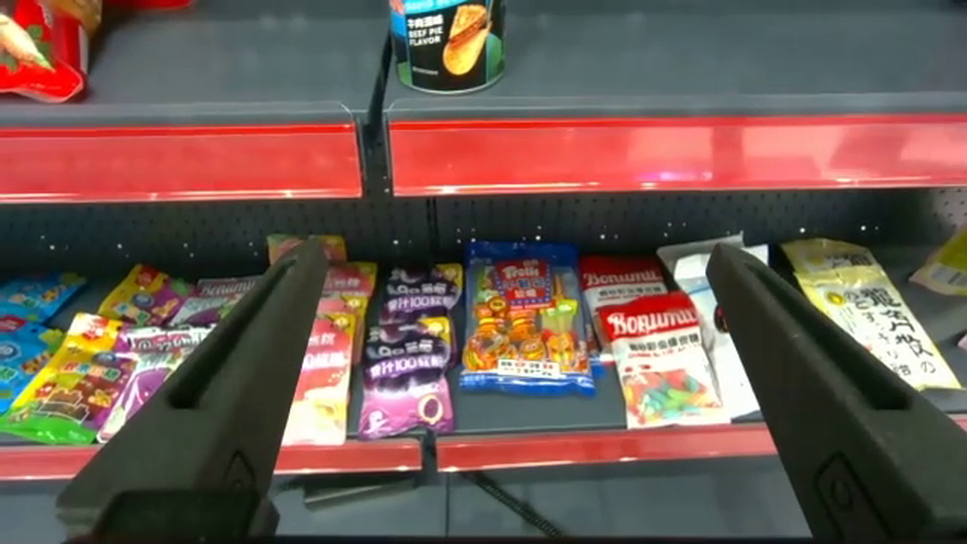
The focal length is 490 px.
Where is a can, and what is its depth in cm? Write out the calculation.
Pixel: (447, 30)
Edges: (393, 46), (502, 46)
Span in the image = 502 - 393 = 109 px
Real span ≈ 6.0 cm
Depth = focal length · real span / span in the image = 490 · 6.0 / 109 = 27.0 cm
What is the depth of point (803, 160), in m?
0.27
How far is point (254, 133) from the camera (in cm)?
25.7
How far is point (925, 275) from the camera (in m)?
0.69
